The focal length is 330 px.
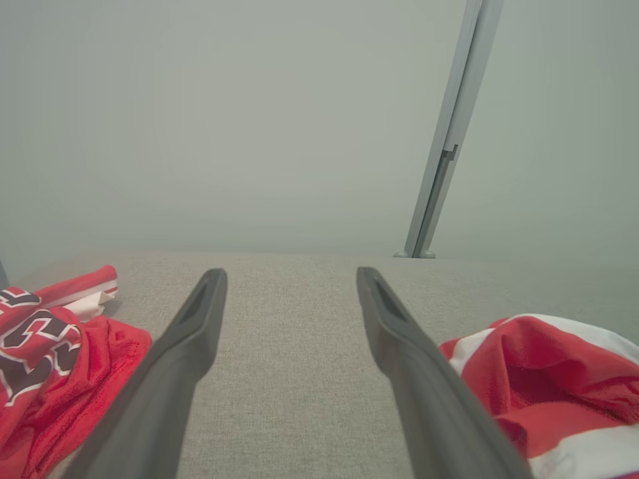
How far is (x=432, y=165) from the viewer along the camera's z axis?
0.76 metres

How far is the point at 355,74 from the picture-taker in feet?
2.11

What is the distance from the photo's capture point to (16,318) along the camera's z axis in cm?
21.8

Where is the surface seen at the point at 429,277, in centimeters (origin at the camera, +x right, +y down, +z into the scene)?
(15.0, 5.2, 45.5)

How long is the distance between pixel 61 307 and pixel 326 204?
561mm

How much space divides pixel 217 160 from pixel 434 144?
1.525 feet

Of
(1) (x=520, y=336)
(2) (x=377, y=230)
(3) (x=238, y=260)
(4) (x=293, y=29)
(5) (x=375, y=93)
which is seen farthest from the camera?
(2) (x=377, y=230)

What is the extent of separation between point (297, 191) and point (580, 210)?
0.73 meters

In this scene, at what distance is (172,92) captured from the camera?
596 mm

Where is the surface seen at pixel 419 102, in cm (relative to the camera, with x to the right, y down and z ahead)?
(20.3, -27.9, 68.8)

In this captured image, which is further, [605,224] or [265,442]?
[605,224]

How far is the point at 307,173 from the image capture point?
707 mm

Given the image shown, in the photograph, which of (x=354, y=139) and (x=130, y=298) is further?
(x=354, y=139)

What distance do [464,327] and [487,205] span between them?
56.8 cm

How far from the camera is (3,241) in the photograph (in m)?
0.65

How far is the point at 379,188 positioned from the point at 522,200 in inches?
14.56

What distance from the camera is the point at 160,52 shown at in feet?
1.86

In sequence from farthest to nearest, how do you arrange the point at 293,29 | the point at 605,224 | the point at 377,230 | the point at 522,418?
the point at 605,224
the point at 377,230
the point at 293,29
the point at 522,418

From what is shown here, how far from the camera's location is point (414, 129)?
710 millimetres

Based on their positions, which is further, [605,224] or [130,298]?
[605,224]

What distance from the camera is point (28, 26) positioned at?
0.51m

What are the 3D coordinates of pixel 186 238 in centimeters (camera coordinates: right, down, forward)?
(-29.9, -0.3, 71.8)

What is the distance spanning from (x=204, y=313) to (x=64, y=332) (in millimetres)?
210
